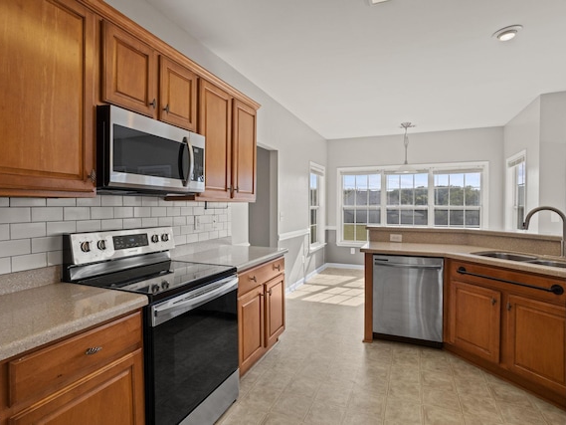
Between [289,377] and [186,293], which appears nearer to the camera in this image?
[186,293]

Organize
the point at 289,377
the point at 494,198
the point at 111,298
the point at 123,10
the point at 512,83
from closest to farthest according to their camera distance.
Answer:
the point at 111,298, the point at 123,10, the point at 289,377, the point at 512,83, the point at 494,198

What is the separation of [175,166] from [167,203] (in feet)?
1.77

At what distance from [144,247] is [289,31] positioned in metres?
1.98

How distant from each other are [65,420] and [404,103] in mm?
4644

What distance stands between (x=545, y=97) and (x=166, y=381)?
505 centimetres

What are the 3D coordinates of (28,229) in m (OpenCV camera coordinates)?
(-1.26, 0.08, 1.68)

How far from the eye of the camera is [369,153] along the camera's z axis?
6679mm

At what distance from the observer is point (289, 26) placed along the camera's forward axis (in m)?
2.60

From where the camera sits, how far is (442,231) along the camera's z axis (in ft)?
11.9

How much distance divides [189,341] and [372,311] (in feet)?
6.54

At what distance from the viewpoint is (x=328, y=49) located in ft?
9.72

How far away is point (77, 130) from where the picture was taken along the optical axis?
158 cm

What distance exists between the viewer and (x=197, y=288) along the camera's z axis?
185 cm

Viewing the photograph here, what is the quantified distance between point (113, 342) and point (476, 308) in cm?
262

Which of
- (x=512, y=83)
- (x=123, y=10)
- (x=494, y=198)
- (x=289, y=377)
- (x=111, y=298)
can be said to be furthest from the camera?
(x=494, y=198)

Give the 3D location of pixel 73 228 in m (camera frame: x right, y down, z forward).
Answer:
(-1.17, 0.09, 1.89)

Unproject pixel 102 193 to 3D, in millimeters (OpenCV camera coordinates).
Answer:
(-1066, -112, 2003)

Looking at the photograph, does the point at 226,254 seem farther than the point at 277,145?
No

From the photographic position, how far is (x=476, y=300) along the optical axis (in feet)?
8.82

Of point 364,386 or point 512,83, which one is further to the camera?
point 512,83

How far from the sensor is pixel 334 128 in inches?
237

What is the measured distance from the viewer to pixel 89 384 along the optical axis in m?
1.30
